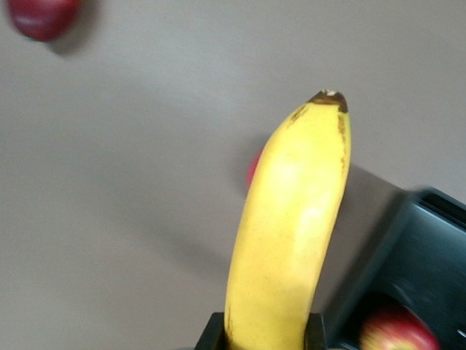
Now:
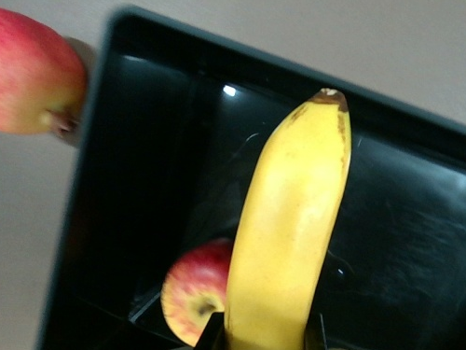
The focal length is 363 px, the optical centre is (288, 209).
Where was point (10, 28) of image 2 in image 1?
hidden
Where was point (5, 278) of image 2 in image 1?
[209, 305]
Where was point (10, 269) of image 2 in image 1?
[216, 299]
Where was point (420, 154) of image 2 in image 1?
out of view
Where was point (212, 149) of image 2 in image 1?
[393, 240]
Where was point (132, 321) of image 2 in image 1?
hidden
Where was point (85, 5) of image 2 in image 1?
hidden
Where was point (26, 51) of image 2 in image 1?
hidden
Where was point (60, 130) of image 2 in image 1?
hidden
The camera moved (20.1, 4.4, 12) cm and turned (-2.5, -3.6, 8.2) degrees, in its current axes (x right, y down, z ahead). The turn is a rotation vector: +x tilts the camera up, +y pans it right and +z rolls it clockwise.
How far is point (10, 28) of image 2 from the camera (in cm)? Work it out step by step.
Same point in image 1: hidden, so can't triangulate
Depth ≈ 21.2 cm
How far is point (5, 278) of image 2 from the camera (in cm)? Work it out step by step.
Same point in image 1: (209, 305)
Lens distortion: small
Corrected for the turn = (209, 305) rotated by (2.5, 3.6, -8.2) degrees = (246, 296)
Parallax in x = 246 - 5 = 241 px
Pixels from centre = 246 - 288 = -42 px
Depth = (focal length * move right - pixels from centre * move ahead) / parallax = (363 * 20.1 - (-42) * 12) / 241 = (7296.3 - (-504)) / 241 = 7800.3 / 241 = 32.4 cm
